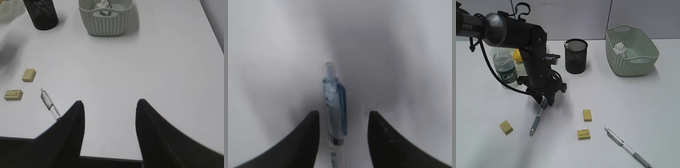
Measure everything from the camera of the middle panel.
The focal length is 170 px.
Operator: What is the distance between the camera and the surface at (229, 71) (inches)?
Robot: 4.5in
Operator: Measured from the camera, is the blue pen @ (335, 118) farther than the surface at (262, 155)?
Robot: yep
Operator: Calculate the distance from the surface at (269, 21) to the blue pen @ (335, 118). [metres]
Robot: 0.077m
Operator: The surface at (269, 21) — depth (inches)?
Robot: 4.2in
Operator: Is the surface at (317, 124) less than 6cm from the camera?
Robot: nope
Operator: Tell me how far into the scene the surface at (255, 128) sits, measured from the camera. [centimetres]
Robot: 13.0cm
